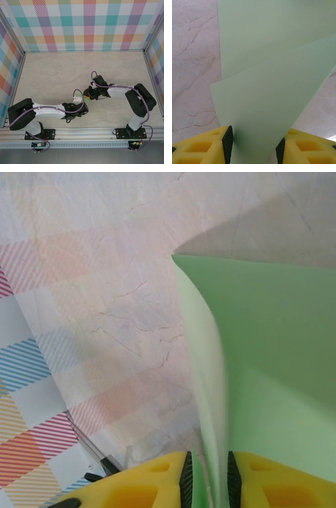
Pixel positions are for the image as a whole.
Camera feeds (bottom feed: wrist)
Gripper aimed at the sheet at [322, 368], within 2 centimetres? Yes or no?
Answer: no
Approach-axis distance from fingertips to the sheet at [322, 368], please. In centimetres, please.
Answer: 1.5 centimetres
